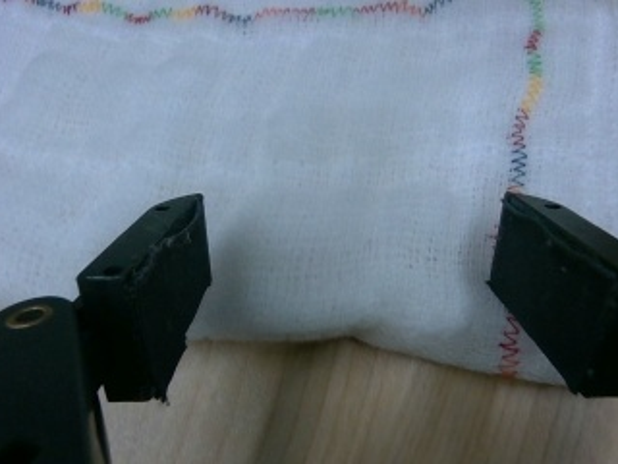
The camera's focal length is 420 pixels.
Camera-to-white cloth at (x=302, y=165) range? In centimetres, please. I'd say 12.7 centimeters.
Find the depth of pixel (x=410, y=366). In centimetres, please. I'd say 10.6 centimeters.
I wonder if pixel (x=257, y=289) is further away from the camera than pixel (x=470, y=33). nope
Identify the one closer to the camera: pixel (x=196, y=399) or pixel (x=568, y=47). Pixel (x=196, y=399) is closer.
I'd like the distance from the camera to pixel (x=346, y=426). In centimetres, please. Its depth is about 10.3 centimeters.
